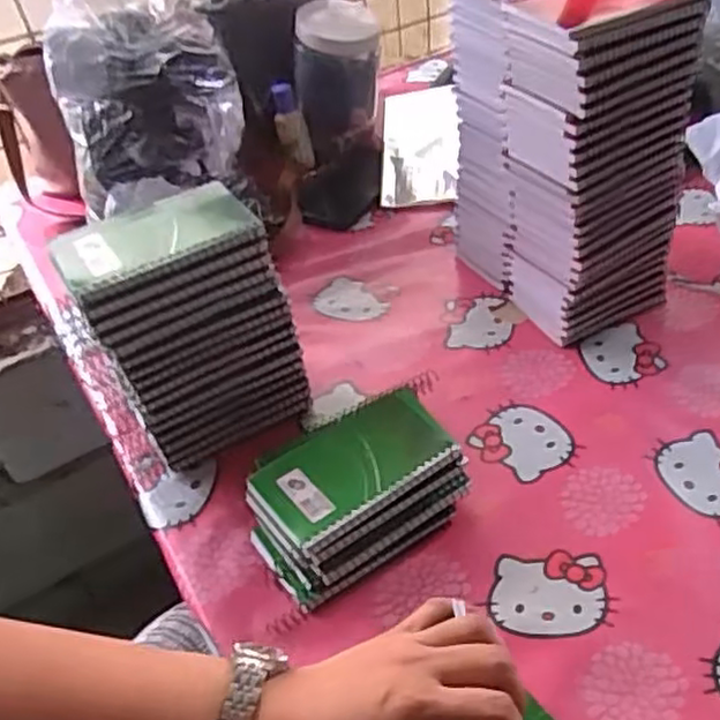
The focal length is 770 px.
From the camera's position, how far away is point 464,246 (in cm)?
81.1

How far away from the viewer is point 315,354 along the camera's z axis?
73.9 centimetres

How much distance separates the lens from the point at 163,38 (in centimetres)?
76.4

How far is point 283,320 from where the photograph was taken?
62.0 cm

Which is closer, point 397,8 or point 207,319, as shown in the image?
point 207,319

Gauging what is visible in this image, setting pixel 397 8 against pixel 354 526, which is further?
pixel 397 8

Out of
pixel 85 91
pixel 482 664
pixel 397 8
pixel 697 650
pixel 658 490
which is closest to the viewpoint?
pixel 482 664

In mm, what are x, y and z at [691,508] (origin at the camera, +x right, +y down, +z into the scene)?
(256, 115, 553)

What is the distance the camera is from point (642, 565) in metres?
0.521

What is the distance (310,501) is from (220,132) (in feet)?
1.377

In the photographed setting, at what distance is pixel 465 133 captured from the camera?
725mm

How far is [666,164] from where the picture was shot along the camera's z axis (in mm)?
636

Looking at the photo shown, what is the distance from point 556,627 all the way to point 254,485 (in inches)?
9.19

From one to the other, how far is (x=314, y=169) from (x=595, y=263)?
415mm

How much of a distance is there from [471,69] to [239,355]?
1.037ft

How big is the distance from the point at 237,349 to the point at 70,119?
0.342 m

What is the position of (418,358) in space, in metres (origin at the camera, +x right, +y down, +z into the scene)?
(0.058, 0.000, 0.718)

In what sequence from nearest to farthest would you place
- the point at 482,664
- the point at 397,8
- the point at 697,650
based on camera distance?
the point at 482,664
the point at 697,650
the point at 397,8

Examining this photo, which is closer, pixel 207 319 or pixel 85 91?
pixel 207 319

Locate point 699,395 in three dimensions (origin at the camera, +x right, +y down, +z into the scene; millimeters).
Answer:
(296, 31, 629)

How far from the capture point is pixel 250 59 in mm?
968

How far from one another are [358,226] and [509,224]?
22.7 centimetres

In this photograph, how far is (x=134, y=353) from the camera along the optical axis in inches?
22.43
